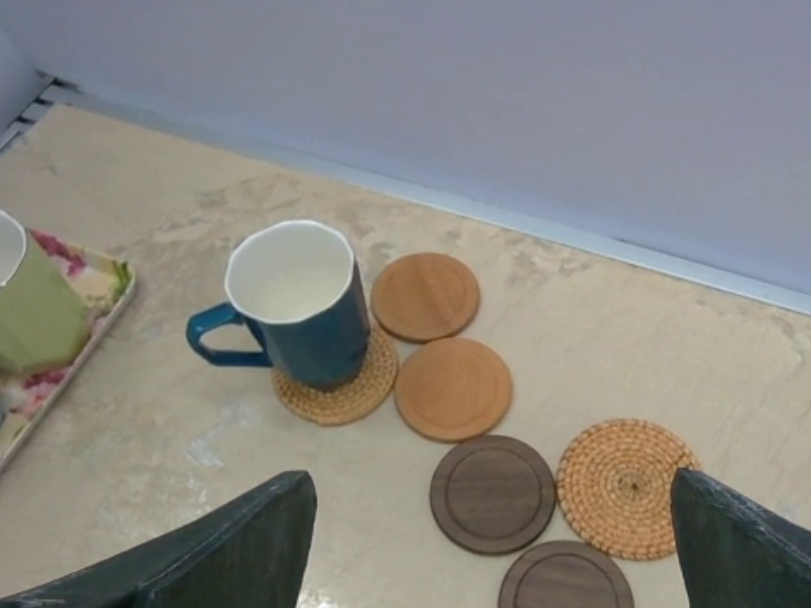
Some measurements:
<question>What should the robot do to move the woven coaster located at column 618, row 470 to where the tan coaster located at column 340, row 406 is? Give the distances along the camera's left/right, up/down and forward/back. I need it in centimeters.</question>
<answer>20.8 cm to the left; 4.6 cm up; 2.2 cm forward</answer>
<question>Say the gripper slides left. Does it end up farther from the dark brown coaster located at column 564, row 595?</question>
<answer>Yes</answer>
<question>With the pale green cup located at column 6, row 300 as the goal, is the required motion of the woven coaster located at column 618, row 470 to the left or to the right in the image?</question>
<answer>Left</answer>
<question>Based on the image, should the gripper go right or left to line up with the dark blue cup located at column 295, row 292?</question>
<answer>Left</answer>
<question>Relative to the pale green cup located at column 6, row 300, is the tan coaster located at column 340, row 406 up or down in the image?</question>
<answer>Down</answer>
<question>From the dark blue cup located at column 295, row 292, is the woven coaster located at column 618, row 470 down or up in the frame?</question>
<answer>Down</answer>
